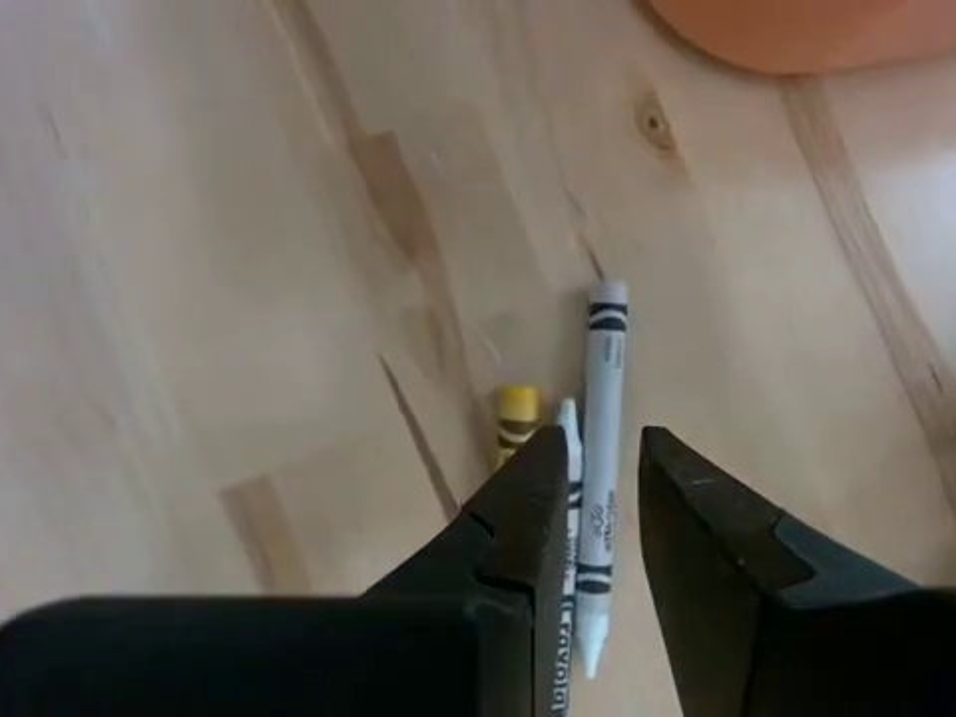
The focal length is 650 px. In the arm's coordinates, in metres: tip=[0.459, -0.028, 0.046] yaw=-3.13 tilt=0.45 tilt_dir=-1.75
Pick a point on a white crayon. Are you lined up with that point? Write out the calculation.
White crayon: at (608, 299)
Where the gripper would land: (584, 451)
Error right in the image ≈ 0.005 m
Error up in the image ≈ 0.035 m
Image right, in the arm's axes = (cos(yaw), sin(yaw)) = (cos(-3.13), sin(-3.13)) = (-1.000, -0.012)
Image up, in the arm's axes = (-sin(yaw), cos(yaw)) = (0.012, -1.000)
Move = error right × image right + error up × image up = 0.005 × (-1.000, -0.012) + 0.035 × (0.012, -1.000) = (-0.005, -0.035) m
Goal = tip + move = (0.459, -0.028) + (-0.005, -0.035) = (0.454, -0.063) m
Length of the move = √((-0.005)² + (-0.035)²) = 0.035 m
Lined up (within 0.02 m)? 0.035 ≥ 0.02, so no
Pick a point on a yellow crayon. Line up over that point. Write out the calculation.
Yellow crayon: at (520, 397)
Where the gripper would land: (584, 451)
Error right in the image ≈ -0.015 m
Error up in the image ≈ 0.012 m
Image right, in the arm's axes = (cos(yaw), sin(yaw)) = (cos(-3.13), sin(-3.13)) = (-1.000, -0.012)
Image up, in the arm's axes = (-sin(yaw), cos(yaw)) = (0.012, -1.000)
Move = error right × image right + error up × image up = -0.015 × (-1.000, -0.012) + 0.012 × (0.012, -1.000) = (0.015, -0.012) m
Goal = tip + move = (0.459, -0.028) + (0.015, -0.012) = (0.474, -0.040) m
Length of the move = √(0.015² + (-0.012)²) = 0.019 m
Lined up already (within 0.02 m)? 0.019 < 0.02, so yes
